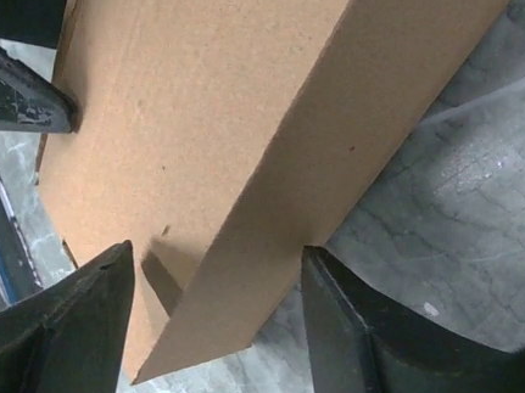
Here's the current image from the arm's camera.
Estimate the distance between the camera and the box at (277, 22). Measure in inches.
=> ~4.0in
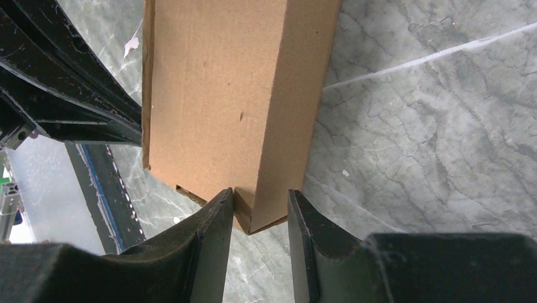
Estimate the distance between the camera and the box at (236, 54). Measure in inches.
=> ~5.2in
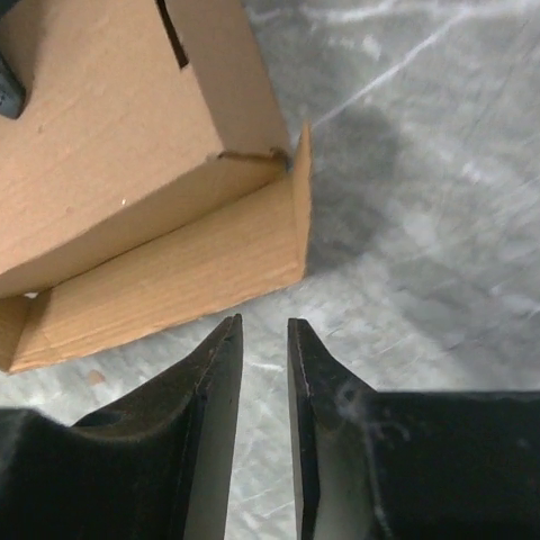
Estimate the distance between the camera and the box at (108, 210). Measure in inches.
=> ~7.0in
